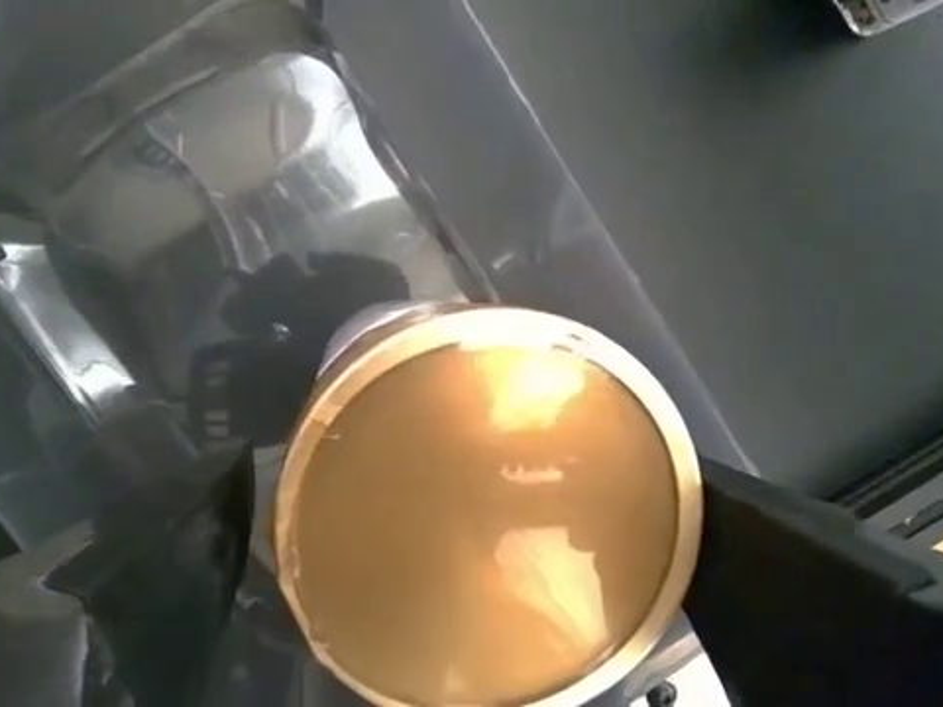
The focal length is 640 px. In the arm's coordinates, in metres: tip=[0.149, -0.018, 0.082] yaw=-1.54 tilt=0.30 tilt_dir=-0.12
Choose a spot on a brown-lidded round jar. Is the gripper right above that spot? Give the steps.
Brown-lidded round jar: pixel (486, 503)
Going straight down, the gripper lands at: (448, 468)
Error right in the picture ≈ 0.002 m
Error up in the picture ≈ 0.001 m
Picture right, in the arm's axes = (cos(yaw), sin(yaw)) = (cos(-1.54), sin(-1.54)) = (0.031, -1.000)
Picture up, in the arm's axes = (-sin(yaw), cos(yaw)) = (1.000, 0.031)
Move = error right × picture right + error up × picture up = 0.002 × (0.031, -1.000) + 0.001 × (1.000, 0.031) = (0.001, -0.002) m
New position = tip + move = (0.149, -0.018) + (0.001, -0.002) = (0.150, -0.020) m
Length of the move = √(0.001² + (-0.002)²) = 0.002 m
Lined up (within 0.02 m)? 0.002 < 0.02, so yes
